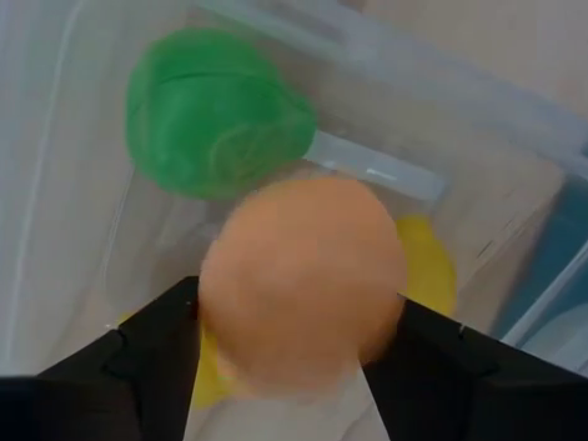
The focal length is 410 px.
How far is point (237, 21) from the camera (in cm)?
13.6
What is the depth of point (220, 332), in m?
0.084
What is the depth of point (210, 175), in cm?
11.3
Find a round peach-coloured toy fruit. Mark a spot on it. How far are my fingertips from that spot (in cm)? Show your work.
Where the fingertips would meet: pixel (277, 299), depth ≈ 11.0 cm
Round peach-coloured toy fruit: pixel (305, 266), depth ≈ 7.9 cm
Ahead = object depth - fingertip depth = 7.9 - 11.0 = -3.1 cm
Right of the fingertips ≈ 0.3 cm
Down from the fingertips ≈ -1.2 cm
Distance = sqrt(ahead^2 + right^2 + down^2) = sqrt((-3.1)^2 + 0.3^2 + (-1.2)^2) = 3.3 cm
